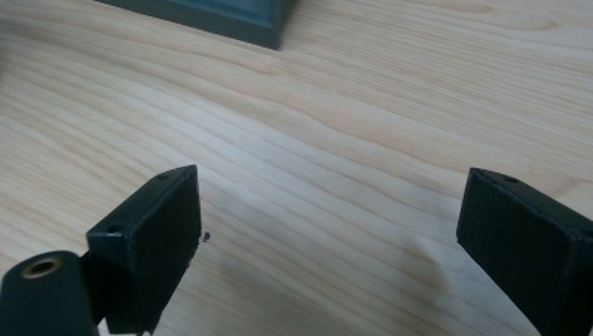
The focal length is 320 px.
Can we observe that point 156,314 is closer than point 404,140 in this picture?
Yes

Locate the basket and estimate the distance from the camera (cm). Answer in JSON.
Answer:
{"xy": [228, 17], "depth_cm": 16.1}

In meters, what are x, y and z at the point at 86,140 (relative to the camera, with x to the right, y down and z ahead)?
(-0.091, -0.012, 0.139)

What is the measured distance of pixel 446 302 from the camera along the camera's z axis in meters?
0.104

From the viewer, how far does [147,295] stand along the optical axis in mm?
67

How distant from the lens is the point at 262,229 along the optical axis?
0.387 feet

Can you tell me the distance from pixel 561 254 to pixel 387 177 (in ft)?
0.223

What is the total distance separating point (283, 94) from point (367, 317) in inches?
3.90

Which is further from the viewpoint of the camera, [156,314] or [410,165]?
[410,165]

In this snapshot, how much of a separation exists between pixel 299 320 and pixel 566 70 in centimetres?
16.9

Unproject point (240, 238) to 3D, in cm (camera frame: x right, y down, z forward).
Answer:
(-2.0, 2.5, 11.6)

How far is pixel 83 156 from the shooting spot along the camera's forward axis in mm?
135

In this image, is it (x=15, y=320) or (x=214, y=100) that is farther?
(x=214, y=100)

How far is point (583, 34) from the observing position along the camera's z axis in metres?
0.167

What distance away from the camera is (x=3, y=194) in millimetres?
127

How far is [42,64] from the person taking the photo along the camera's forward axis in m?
0.164

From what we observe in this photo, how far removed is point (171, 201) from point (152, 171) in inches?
2.42

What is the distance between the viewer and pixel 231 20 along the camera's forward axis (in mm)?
161
